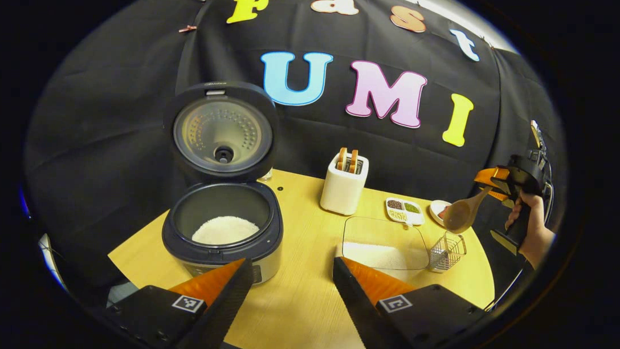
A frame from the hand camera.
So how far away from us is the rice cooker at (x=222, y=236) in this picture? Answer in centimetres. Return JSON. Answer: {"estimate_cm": 34.5}
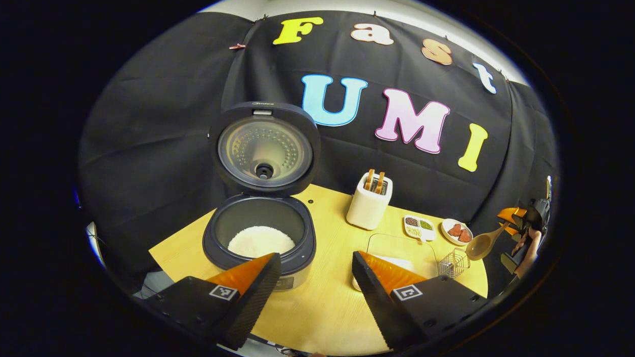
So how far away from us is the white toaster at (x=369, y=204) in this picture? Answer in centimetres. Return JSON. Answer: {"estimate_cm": 49.8}
